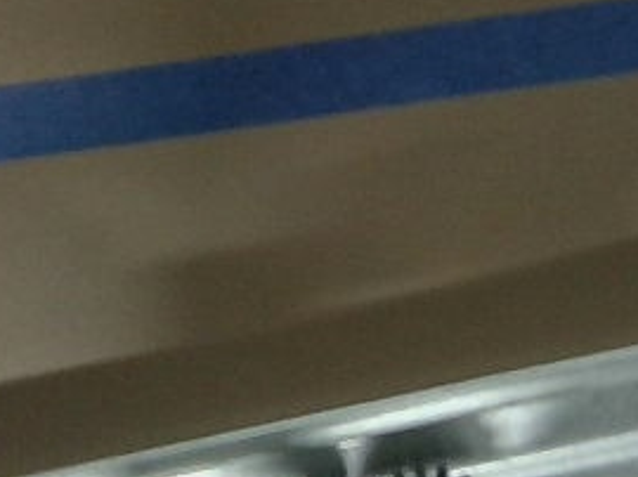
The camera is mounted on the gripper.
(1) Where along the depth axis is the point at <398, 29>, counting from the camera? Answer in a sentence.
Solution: The camera is 143 millimetres from the point at <398, 29>.
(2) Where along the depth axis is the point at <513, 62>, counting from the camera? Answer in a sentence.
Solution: The camera is 144 millimetres from the point at <513, 62>.
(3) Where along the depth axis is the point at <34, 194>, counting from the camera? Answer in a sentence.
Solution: The camera is 149 millimetres from the point at <34, 194>.
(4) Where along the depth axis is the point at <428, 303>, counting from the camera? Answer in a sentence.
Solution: The camera is 150 millimetres from the point at <428, 303>.
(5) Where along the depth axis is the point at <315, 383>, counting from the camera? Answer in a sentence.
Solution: The camera is 152 millimetres from the point at <315, 383>.
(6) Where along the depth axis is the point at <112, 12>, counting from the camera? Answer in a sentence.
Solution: The camera is 144 millimetres from the point at <112, 12>.
